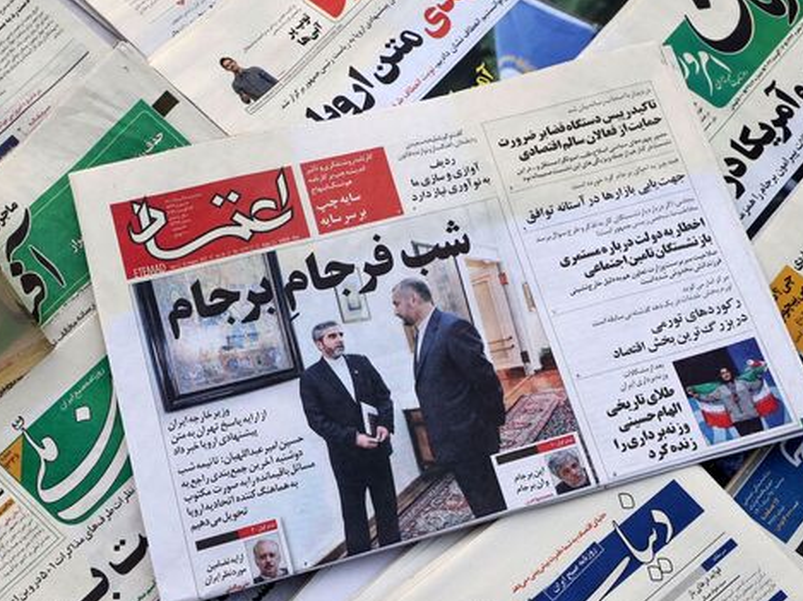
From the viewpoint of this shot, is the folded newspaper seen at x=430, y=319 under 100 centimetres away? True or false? True
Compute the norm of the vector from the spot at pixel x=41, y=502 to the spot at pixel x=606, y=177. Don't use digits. Forty centimetres
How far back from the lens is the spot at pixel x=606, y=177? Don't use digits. Eighty-three centimetres
